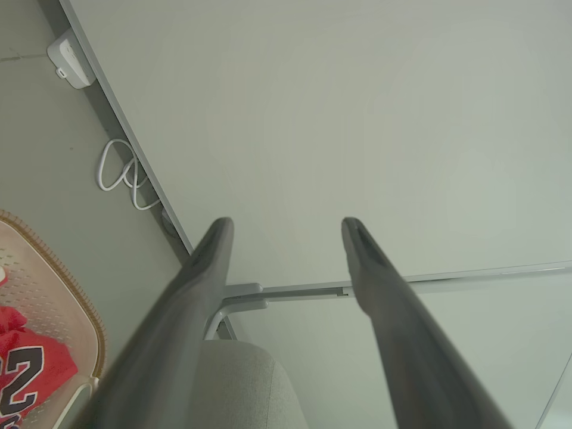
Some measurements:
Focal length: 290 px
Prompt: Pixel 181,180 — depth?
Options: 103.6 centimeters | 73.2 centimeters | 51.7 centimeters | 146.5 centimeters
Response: 73.2 centimeters

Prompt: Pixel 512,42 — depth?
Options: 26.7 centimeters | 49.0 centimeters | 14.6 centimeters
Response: 49.0 centimeters

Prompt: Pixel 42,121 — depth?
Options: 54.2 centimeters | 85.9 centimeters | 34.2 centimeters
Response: 54.2 centimeters

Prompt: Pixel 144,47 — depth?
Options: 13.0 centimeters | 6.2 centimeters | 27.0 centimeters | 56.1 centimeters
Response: 56.1 centimeters

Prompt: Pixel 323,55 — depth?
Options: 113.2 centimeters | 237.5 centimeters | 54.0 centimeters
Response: 54.0 centimeters

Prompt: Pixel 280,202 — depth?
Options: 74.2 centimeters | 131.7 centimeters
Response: 74.2 centimeters

